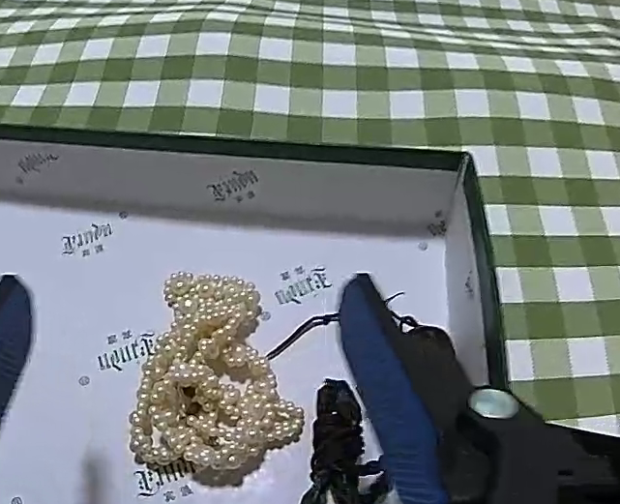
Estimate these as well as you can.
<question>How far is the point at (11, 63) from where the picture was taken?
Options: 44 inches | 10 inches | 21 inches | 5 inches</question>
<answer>10 inches</answer>
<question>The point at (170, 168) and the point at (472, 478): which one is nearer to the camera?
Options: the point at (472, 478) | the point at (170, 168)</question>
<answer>the point at (472, 478)</answer>
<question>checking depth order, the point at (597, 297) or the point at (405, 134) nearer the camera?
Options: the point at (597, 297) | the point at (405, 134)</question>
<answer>the point at (597, 297)</answer>
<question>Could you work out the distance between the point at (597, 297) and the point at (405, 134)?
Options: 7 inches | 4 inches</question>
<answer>4 inches</answer>
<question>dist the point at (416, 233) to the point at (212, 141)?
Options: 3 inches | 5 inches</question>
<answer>3 inches</answer>
